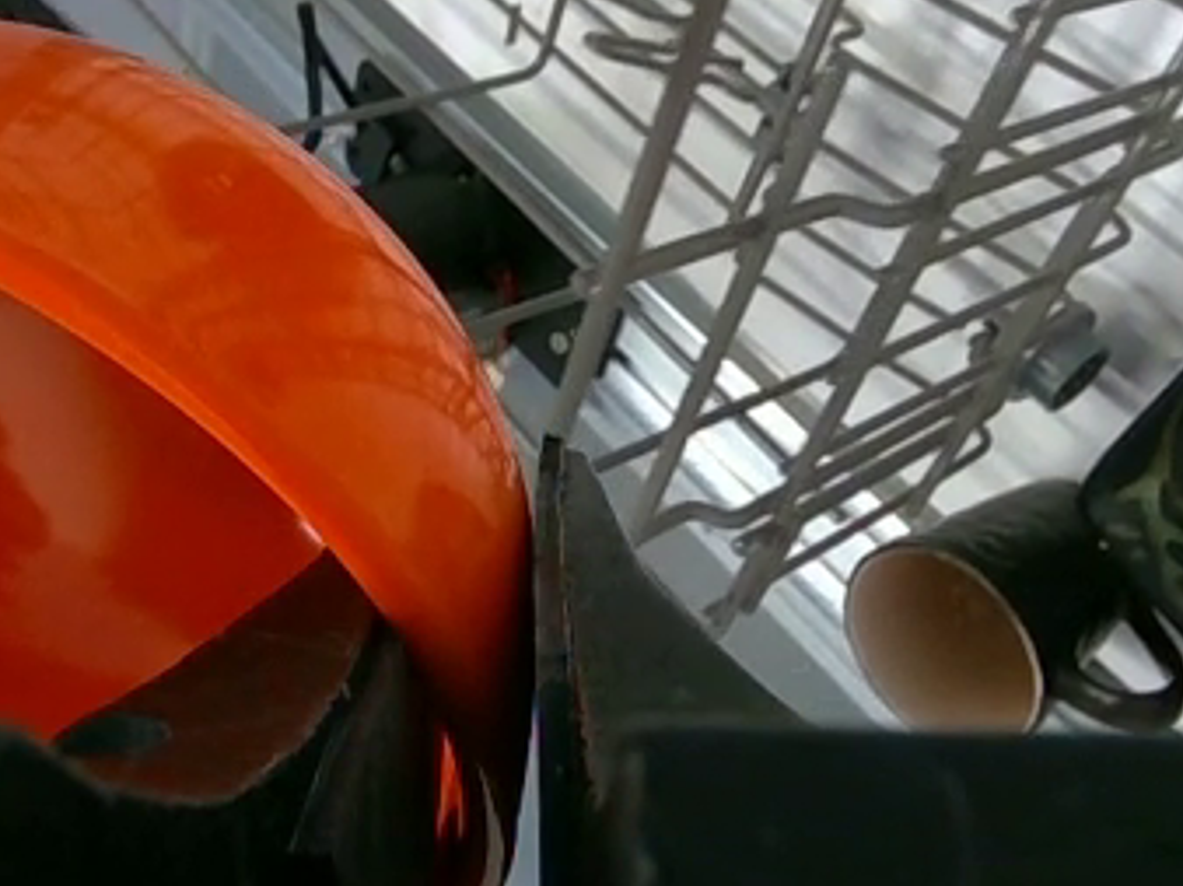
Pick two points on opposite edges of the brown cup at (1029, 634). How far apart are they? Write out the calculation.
Physical size ≈ 8.1 cm
Edges: (887, 700), (1129, 589)
Apparent size = √((1129 - 887)² + (700 - 589)²) = 266 px
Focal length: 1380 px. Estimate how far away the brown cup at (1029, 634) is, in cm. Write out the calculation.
Distance = focal length × physical size / apparent size = 1380 × 8.1 / 266 = 42.0 cm
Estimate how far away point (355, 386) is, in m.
0.10
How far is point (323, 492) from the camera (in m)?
0.09
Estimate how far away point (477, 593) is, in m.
0.11
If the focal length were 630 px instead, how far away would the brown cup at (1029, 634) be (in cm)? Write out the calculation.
Distance = focal length × physical size / apparent size = 630 × 8.1 / 266 = 19.2 cm
